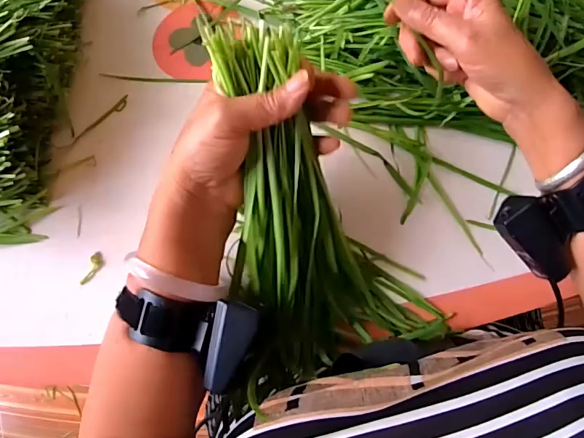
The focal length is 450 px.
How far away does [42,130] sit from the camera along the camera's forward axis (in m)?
0.356

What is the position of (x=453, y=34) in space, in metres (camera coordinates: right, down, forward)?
(0.102, -0.114, 0.248)

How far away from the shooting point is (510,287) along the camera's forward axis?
14.71 inches

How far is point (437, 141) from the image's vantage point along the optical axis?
389 mm

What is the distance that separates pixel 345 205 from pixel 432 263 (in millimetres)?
90

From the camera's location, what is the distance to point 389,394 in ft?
0.824

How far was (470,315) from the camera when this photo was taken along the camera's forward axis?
1.171 feet

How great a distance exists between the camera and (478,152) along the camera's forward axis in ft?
1.271

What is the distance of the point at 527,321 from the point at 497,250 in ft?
0.782

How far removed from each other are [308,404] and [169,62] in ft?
1.067

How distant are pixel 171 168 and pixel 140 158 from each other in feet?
0.386

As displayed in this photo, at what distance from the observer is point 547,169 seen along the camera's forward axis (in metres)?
0.272

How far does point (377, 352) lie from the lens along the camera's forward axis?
311 mm

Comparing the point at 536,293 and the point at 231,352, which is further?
the point at 536,293

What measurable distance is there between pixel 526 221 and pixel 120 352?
285 millimetres

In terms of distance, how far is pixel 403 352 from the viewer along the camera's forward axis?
1.025 ft

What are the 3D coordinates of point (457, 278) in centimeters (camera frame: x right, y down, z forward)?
(14.3, 5.3, 36.6)

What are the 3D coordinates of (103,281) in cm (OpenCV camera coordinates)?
(-15.7, 5.4, 34.7)

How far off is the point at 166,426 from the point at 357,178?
247mm
